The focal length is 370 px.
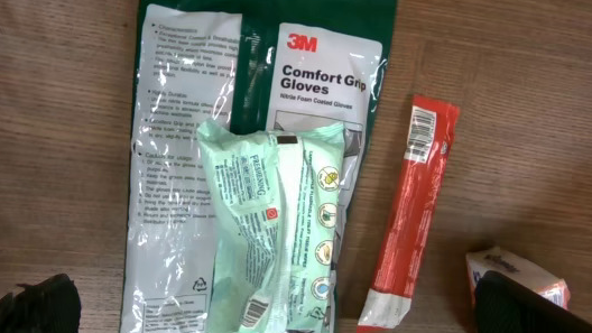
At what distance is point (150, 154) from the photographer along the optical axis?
189mm

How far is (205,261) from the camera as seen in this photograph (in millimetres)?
200

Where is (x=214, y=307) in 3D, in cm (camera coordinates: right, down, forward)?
(-4.4, 7.6, 19.5)

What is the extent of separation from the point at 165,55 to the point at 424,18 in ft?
0.503

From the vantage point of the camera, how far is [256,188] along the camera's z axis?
17.6cm

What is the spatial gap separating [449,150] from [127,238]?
196 mm

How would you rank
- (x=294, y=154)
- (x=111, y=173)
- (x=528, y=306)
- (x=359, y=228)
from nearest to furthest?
(x=528, y=306), (x=294, y=154), (x=111, y=173), (x=359, y=228)

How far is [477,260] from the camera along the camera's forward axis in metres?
0.242

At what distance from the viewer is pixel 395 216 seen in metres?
0.223

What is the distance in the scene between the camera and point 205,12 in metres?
0.189

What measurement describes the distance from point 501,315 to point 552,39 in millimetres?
225

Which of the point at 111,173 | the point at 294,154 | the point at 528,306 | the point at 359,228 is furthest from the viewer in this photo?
the point at 359,228

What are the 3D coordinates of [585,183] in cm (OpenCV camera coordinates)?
(20.0, 1.2, 25.4)

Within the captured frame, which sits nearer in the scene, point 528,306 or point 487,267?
point 528,306

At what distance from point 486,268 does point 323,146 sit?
13.8cm

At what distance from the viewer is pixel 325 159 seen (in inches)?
7.52

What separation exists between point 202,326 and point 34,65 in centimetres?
17.2

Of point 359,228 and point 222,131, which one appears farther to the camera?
point 359,228

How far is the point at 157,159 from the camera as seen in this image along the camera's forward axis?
19.0 cm

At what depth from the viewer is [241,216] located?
0.173 m

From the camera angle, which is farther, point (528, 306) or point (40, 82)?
point (40, 82)

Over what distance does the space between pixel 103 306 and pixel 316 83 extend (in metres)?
0.151

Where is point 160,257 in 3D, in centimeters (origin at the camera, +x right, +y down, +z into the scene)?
(-7.4, 4.9, 19.6)
